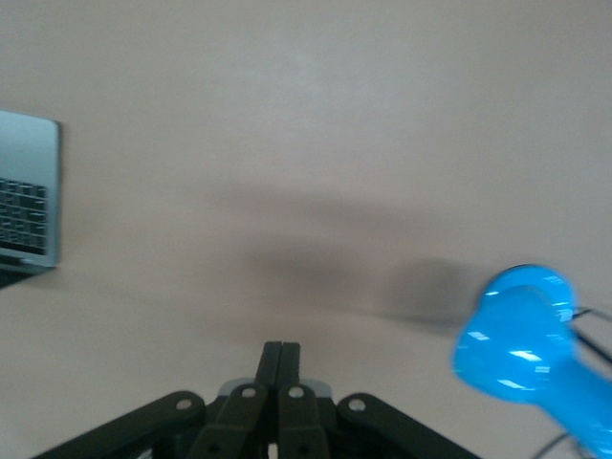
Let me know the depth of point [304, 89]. 48.0 cm.
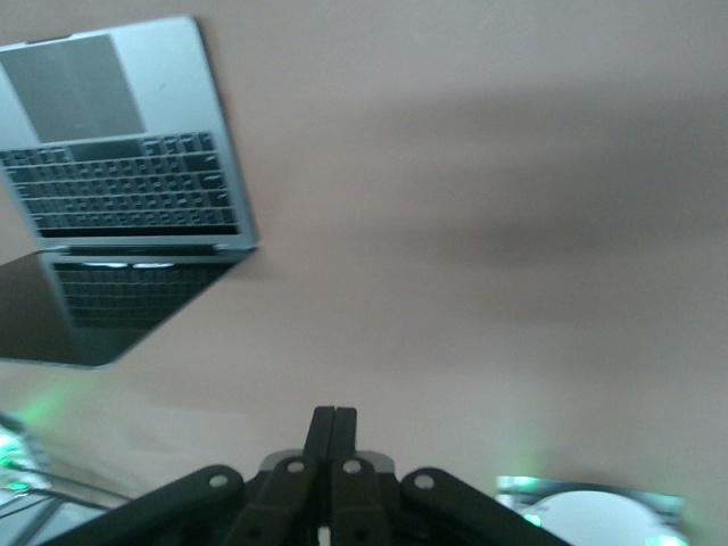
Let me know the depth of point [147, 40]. 36.8 cm.
